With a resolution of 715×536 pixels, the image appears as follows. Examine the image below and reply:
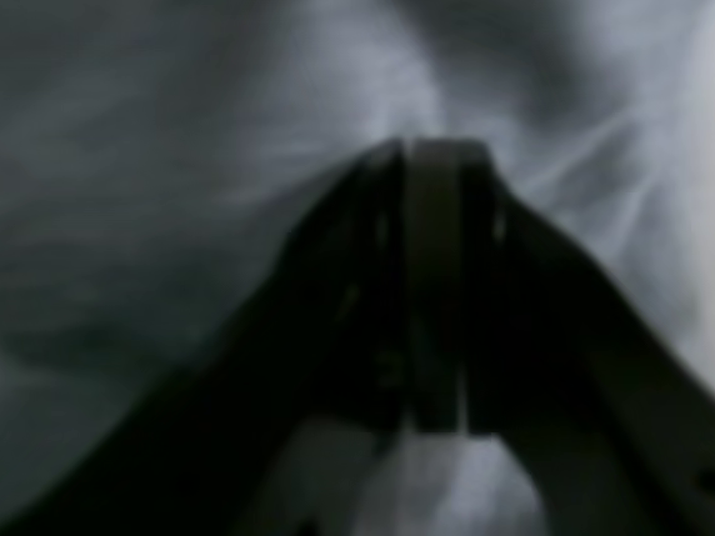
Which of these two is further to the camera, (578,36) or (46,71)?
(578,36)

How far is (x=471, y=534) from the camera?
136 mm

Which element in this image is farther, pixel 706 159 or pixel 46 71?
pixel 706 159

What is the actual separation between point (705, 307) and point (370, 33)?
0.110m

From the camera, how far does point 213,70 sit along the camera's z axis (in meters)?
0.111

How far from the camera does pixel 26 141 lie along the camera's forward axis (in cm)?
10.1

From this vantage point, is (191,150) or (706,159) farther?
(706,159)

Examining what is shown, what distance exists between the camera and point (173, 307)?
11.1 cm

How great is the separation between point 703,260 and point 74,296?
0.464 feet

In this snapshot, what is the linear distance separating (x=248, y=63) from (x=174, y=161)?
0.020 meters

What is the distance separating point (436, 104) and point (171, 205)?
5.2cm

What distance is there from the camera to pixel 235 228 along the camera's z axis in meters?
0.114

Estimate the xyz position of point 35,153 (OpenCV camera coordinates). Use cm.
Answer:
(-4.4, -1.6, 10.1)

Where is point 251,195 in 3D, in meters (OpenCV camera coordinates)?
(-0.017, -0.012, 0.114)

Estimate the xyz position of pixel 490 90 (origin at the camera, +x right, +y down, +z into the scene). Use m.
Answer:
(0.027, -0.036, 0.134)

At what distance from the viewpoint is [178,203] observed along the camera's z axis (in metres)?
0.109

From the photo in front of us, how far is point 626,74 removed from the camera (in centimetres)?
15.1

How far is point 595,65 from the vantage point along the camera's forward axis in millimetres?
147

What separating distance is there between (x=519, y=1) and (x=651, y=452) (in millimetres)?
107

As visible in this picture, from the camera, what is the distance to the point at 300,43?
0.117 m

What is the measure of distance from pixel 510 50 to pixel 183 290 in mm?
79
